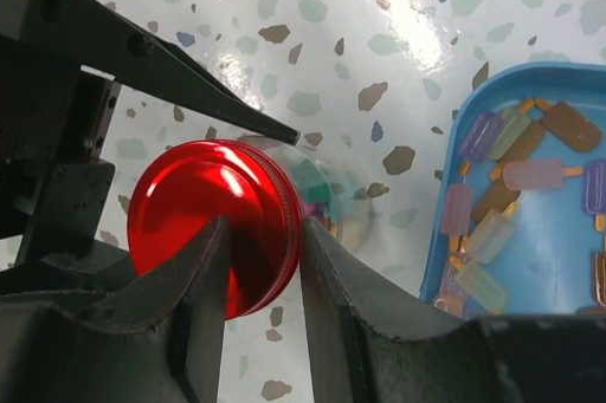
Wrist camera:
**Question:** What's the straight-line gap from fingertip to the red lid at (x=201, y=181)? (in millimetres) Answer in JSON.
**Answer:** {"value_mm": 28}

